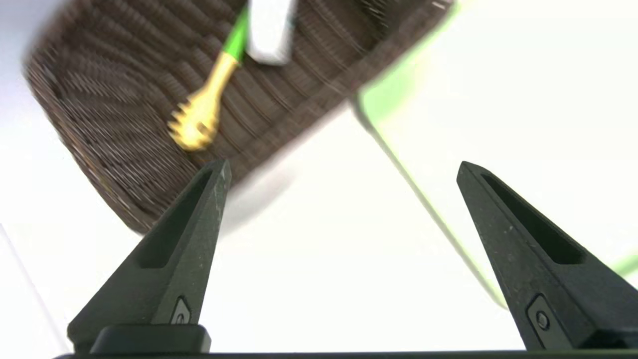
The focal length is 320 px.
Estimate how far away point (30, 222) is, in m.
0.388
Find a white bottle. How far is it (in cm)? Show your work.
Position in the image: (271, 25)
Edges: (248, 30), (292, 33)
Apparent size = sqrt((292 - 248)**2 + (33 - 30)**2) = 44 px
Real size ~ 3.8 cm
Distance from the camera = focal length * real size / apparent size = 320 * 3.8 / 44 = 27.6 cm
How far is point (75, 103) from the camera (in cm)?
27.3
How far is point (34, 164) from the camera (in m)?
0.387
